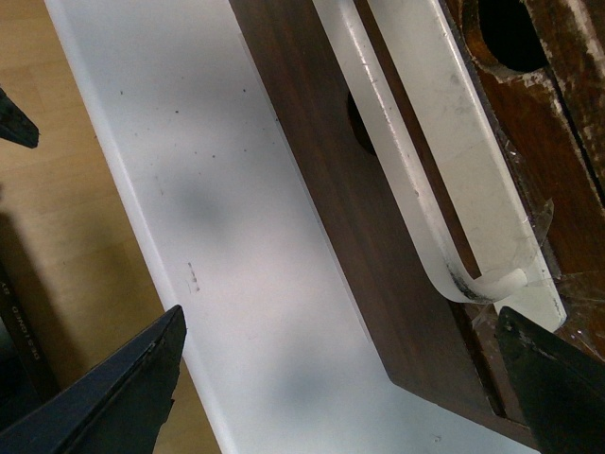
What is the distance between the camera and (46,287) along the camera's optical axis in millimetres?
877

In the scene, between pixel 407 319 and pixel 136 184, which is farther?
pixel 136 184

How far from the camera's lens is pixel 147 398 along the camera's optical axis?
0.267 feet

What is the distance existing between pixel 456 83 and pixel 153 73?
22.4cm

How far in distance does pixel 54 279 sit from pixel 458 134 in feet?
3.276

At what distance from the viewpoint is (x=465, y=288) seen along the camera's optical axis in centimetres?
12.8

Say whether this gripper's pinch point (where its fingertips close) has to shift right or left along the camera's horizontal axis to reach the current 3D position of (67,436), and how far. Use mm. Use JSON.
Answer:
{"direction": "left", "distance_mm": 46}

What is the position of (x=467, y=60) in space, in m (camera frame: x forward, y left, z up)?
(0.130, -0.058, 0.060)

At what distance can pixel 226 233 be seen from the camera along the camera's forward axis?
27.2cm

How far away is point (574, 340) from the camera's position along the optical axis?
133 millimetres

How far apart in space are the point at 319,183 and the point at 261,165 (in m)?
0.049

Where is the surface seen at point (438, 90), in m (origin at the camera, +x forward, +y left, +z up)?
(0.139, -0.050, 0.052)

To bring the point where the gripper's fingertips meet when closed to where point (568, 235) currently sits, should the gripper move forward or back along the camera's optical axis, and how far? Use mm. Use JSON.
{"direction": "forward", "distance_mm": 22}

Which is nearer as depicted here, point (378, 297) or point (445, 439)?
point (378, 297)

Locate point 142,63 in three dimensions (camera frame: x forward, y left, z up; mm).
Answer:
(271, 117, 122)

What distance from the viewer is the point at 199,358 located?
0.254 meters

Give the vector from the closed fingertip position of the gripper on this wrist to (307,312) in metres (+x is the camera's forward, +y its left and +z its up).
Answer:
(0.181, 0.004, -0.038)

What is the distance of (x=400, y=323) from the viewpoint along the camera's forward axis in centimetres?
23.9

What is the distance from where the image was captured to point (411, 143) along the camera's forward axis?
0.130m

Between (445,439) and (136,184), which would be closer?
(136,184)

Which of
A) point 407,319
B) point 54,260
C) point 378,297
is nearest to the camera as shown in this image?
point 407,319

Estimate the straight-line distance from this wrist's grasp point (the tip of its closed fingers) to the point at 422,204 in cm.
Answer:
5.3

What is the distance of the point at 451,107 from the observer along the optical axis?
13.8 centimetres

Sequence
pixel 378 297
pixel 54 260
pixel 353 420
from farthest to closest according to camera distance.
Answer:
1. pixel 54 260
2. pixel 353 420
3. pixel 378 297

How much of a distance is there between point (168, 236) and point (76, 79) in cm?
12.9

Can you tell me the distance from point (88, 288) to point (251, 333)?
2.633 feet

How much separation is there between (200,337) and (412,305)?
142mm
